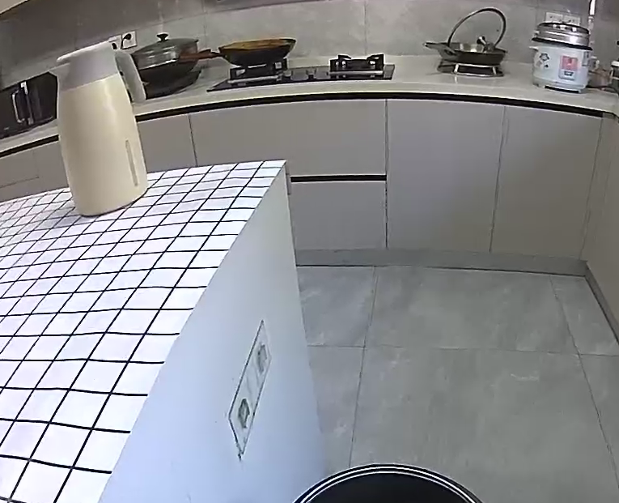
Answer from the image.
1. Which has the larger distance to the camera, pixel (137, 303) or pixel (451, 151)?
Pixel (451, 151)
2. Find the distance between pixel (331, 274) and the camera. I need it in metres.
Roughly 2.13 m
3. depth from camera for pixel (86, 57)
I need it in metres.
Roughly 0.64 m
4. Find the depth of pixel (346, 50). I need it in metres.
Roughly 2.22 m
